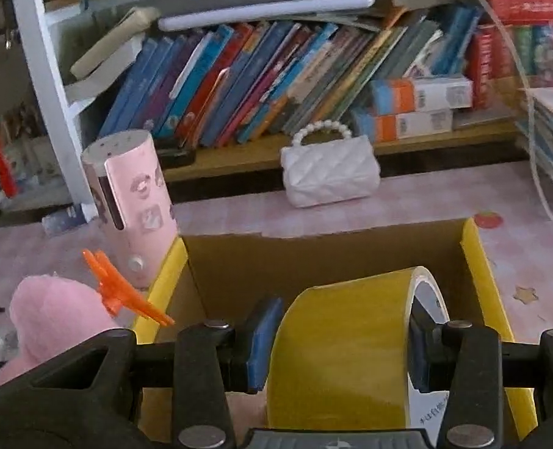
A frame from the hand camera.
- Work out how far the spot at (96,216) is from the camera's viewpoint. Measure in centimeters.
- 67.5 cm
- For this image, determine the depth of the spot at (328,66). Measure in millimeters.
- 652 mm
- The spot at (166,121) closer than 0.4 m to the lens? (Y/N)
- N
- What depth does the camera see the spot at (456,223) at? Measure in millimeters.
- 331 mm
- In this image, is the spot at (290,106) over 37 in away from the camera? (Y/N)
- N
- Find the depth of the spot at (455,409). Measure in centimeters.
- 6.2 cm
